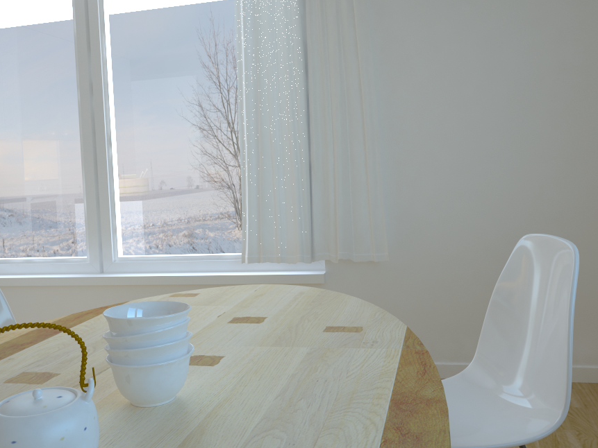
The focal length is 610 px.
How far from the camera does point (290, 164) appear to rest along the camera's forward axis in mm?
3159

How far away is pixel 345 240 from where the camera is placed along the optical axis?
3.13m

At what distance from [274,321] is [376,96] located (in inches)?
72.7

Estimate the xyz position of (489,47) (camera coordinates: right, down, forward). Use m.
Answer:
(0.94, -0.87, 2.98)

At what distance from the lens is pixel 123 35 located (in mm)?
3522

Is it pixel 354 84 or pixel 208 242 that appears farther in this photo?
pixel 208 242

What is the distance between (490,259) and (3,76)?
3061 mm

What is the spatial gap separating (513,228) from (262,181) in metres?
1.28

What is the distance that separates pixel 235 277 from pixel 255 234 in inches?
11.0

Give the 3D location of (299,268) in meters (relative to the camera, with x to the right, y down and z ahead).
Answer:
(0.00, 0.24, 3.39)

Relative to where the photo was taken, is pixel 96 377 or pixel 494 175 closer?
pixel 96 377

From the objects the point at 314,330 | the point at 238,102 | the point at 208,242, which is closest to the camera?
the point at 314,330

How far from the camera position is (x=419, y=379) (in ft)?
3.70

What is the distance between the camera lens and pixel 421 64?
3.06 metres

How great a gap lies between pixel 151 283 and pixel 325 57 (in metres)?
1.57

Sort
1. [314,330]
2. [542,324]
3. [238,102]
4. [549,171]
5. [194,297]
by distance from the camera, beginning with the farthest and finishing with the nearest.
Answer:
[238,102]
[549,171]
[194,297]
[542,324]
[314,330]

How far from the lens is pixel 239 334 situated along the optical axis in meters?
1.49

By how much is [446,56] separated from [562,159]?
750mm

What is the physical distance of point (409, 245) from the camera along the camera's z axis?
125 inches

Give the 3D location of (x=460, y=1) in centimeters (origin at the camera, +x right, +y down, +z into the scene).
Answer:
(80, -111, 299)

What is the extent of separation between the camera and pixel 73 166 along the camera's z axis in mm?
3685

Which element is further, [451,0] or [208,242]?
[208,242]

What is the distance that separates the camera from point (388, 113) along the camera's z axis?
123 inches
